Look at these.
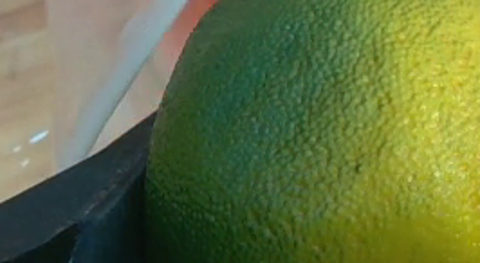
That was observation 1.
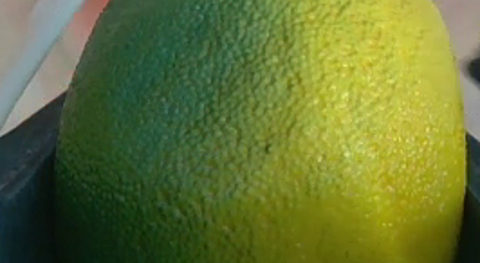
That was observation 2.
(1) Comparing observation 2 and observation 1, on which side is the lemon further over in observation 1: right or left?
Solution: right
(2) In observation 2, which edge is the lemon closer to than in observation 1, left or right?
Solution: left
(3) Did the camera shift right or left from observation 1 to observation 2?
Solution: right
